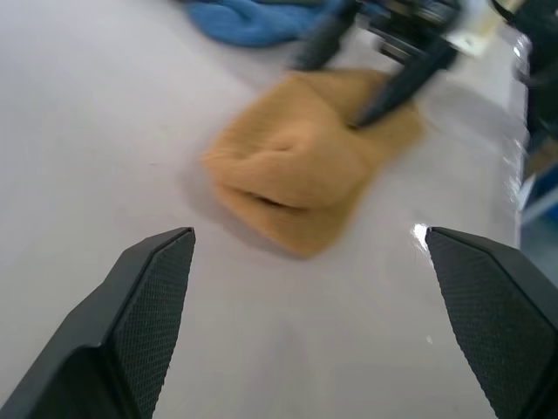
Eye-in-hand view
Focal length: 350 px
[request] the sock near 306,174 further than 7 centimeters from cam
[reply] yes
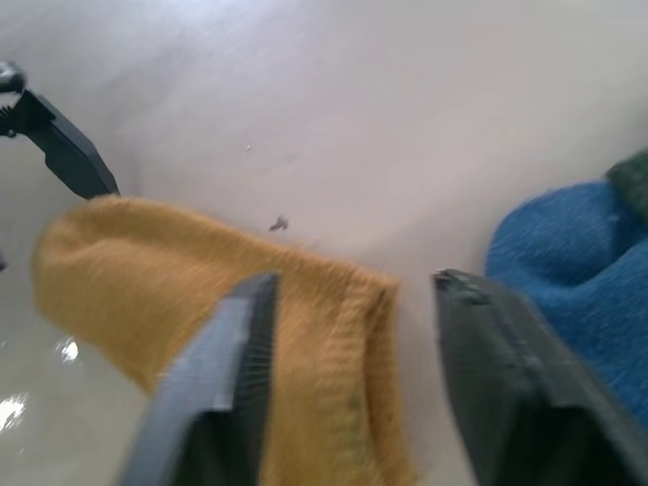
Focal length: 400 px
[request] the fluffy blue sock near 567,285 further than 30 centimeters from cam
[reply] no
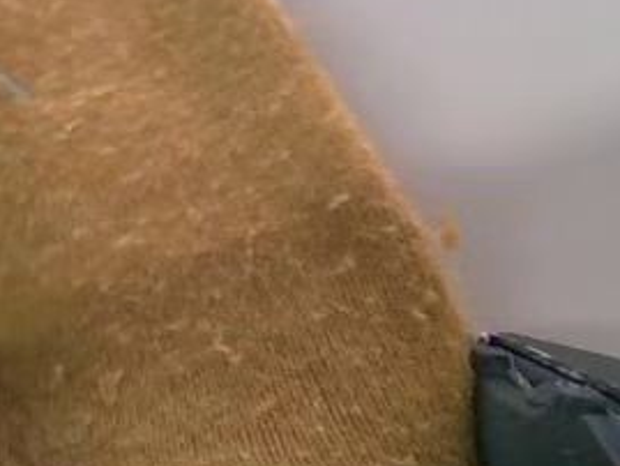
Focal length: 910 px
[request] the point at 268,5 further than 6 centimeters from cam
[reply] yes
